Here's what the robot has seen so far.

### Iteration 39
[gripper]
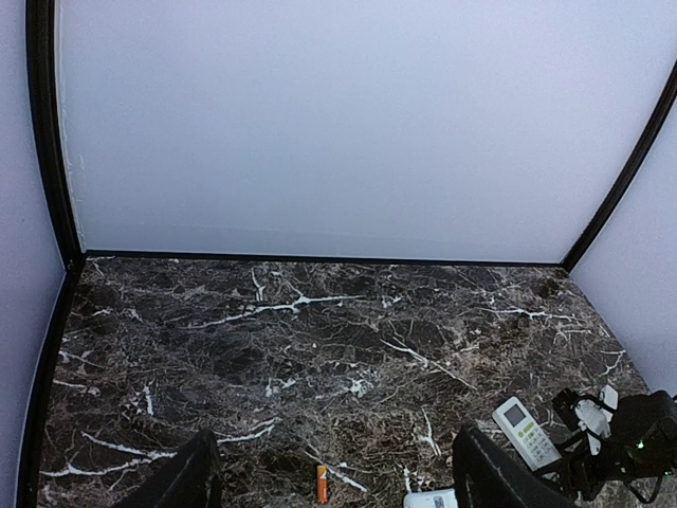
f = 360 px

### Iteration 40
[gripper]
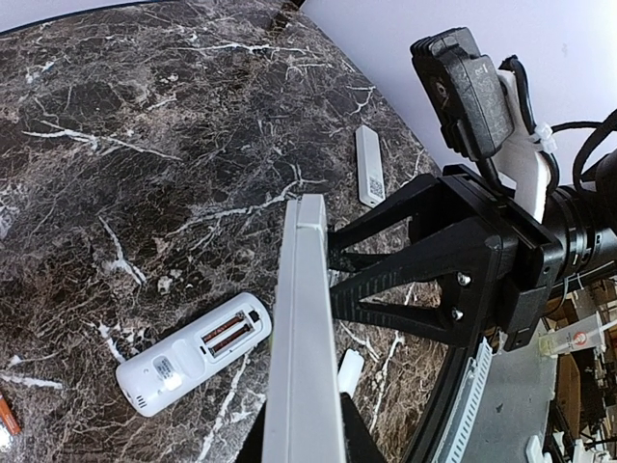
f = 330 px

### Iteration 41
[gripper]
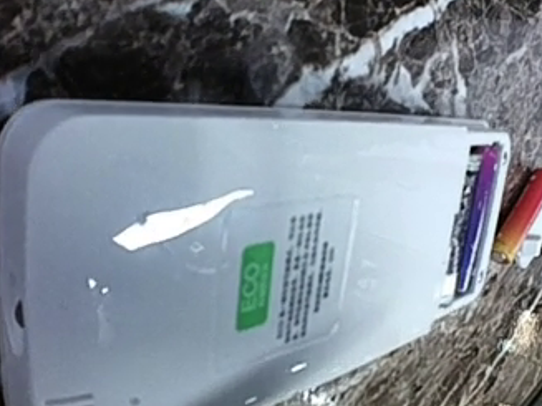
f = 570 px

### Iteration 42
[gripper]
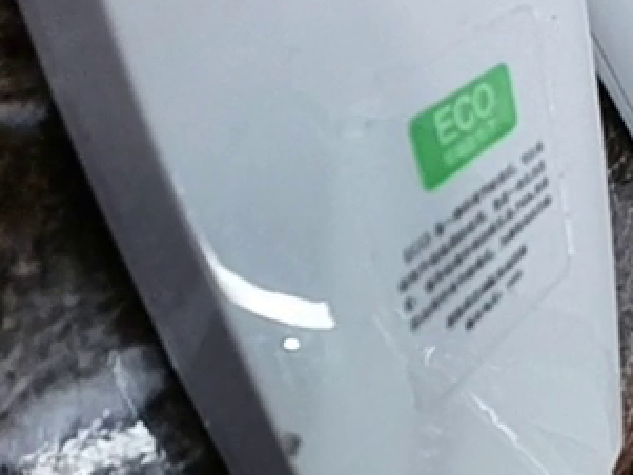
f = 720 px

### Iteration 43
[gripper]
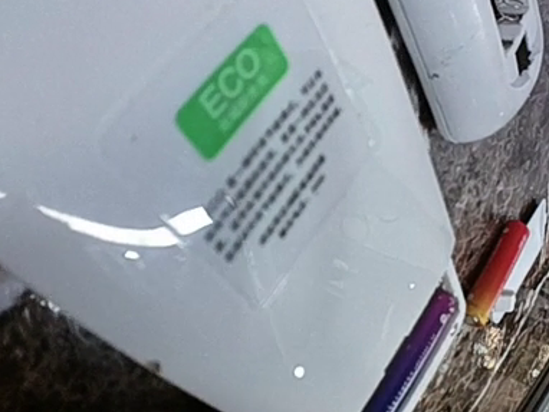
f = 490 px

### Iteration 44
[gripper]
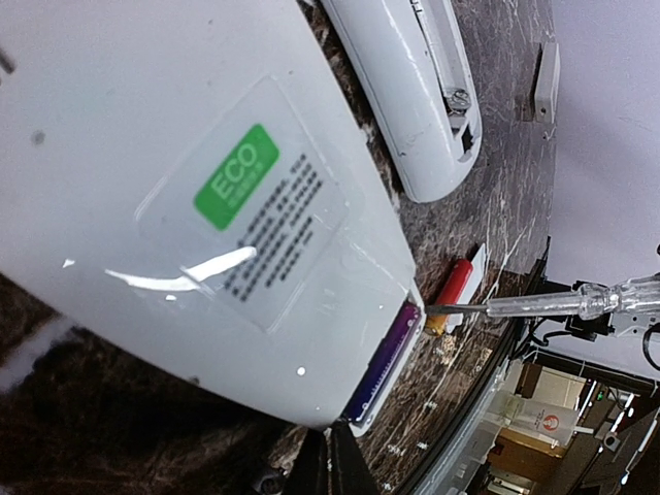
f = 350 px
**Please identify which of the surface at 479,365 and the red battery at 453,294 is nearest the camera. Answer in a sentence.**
That's the red battery at 453,294.

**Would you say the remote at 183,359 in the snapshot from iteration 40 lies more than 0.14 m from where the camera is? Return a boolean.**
True

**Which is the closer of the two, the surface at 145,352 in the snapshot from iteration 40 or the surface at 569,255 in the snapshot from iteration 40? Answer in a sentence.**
That's the surface at 569,255 in the snapshot from iteration 40.

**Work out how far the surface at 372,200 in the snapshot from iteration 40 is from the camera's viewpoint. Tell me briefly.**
Roughly 0.453 m from the viewpoint.

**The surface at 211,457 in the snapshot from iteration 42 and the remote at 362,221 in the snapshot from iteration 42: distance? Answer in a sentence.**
I'd say 0.032 m.

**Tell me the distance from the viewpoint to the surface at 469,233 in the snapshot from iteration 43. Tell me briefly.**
Roughly 0.145 m.

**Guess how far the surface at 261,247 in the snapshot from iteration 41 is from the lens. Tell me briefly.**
About 0.089 m.

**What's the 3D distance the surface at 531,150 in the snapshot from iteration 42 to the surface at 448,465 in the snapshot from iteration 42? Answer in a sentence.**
I'd say 0.032 m.

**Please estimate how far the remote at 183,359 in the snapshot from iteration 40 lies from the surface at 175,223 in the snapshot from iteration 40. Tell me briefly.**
Straight line: 0.126 m.

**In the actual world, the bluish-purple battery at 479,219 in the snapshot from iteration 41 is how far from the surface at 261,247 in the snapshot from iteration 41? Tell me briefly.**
Straight line: 0.084 m.

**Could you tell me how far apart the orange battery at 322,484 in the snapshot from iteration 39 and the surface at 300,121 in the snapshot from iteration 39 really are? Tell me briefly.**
approx 0.459 m

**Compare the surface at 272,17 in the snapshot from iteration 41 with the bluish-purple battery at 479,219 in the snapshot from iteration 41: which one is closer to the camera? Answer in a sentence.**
The surface at 272,17 in the snapshot from iteration 41 is closer to the camera.

